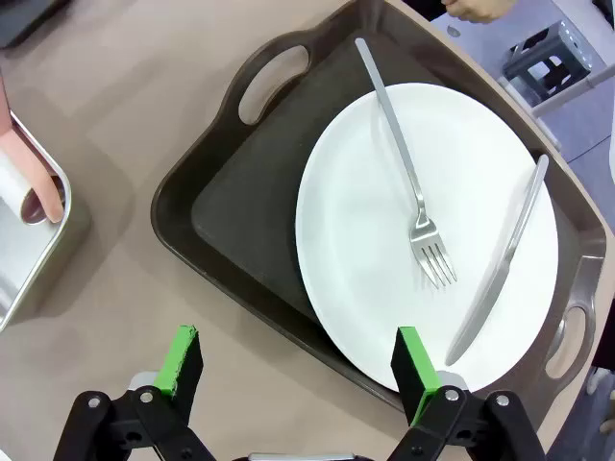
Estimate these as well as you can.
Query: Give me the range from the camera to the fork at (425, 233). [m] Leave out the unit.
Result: 0.263
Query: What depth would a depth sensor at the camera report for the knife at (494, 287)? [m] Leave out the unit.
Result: 0.265
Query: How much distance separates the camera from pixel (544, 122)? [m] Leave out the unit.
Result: 1.379
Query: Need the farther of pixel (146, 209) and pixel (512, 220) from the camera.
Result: pixel (512, 220)
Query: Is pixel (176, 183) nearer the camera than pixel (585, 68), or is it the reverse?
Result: pixel (176, 183)
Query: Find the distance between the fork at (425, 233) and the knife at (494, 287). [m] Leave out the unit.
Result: 0.080
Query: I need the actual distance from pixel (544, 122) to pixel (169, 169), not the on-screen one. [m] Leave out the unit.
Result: 1.787
